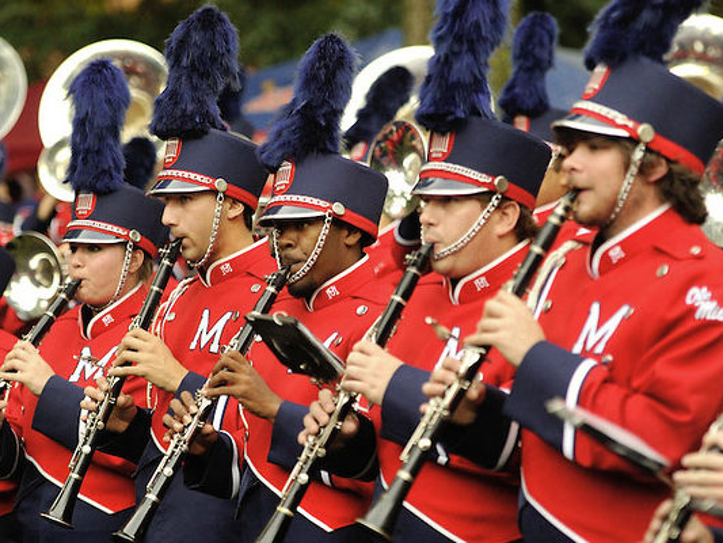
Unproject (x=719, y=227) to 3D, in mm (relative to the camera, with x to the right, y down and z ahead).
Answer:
(1586, -195, 11916)

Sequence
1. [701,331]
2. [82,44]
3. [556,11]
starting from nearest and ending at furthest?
[701,331]
[556,11]
[82,44]

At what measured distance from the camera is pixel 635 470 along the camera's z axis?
816 centimetres

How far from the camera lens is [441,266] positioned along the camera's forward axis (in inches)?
410

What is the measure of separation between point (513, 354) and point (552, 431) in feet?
0.91

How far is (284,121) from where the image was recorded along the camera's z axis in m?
12.8

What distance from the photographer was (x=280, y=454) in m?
11.1

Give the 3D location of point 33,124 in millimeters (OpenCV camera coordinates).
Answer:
(-4317, -1936, 35251)

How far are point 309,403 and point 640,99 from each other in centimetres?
316

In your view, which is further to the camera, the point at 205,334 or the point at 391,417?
the point at 205,334

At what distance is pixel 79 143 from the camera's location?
15.0m

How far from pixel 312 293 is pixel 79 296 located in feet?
8.97

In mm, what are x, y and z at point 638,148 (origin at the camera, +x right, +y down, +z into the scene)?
(911, -404, 8859)

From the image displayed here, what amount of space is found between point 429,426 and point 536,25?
6175mm

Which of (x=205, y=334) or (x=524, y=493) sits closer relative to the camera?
(x=524, y=493)

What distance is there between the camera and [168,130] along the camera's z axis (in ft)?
45.4

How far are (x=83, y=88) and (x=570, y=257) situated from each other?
614cm

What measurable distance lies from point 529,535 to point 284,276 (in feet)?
10.6

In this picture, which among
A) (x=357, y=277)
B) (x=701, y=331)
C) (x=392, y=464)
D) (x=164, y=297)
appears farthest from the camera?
(x=164, y=297)

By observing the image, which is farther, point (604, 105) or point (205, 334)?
point (205, 334)

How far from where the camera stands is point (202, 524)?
12.5 metres

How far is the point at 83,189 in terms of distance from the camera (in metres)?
14.9

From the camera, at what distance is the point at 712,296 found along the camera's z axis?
8.32 metres
